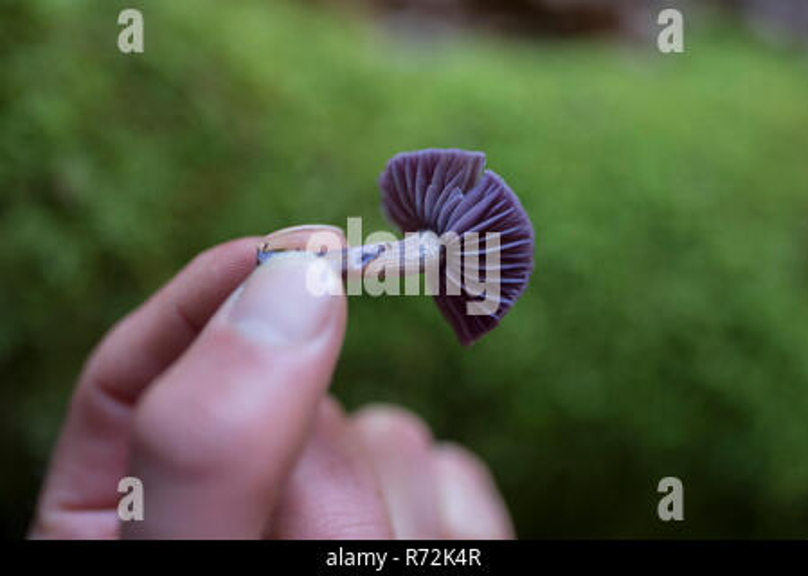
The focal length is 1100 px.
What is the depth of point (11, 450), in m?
0.21
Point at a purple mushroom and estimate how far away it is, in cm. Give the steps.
Position in the image: (448, 236)
Endpoints: (380, 186), (524, 287)
Apparent span = sqrt((524 - 380)^2 + (287 - 186)^2) = 176 px
Actual span ≈ 2.4 cm
Distance from the camera = focal length * actual span / apparent span = 1100 * 2.4 / 176 = 15.0 cm
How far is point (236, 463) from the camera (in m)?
0.12
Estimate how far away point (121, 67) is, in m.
0.21
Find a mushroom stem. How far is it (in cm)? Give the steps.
Position in the image: (373, 256)
Endpoints: (256, 258), (439, 254)
Apparent span = sqrt((439 - 256)^2 + (258 - 254)^2) = 183 px
Actual span ≈ 2.5 cm
Distance from the camera = focal length * actual span / apparent span = 1100 * 2.5 / 183 = 15.0 cm
